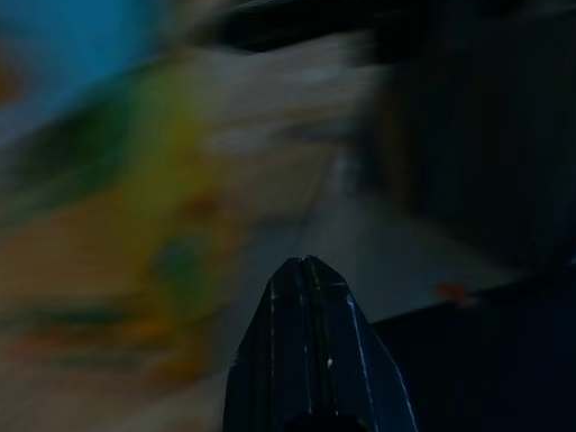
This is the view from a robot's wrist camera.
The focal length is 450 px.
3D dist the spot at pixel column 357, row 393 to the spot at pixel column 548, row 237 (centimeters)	102.9
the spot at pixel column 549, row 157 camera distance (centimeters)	89.8
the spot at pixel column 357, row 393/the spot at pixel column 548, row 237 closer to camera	spot at pixel column 357, row 393
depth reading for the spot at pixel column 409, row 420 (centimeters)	6.6
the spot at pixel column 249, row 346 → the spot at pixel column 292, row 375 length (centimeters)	1.3
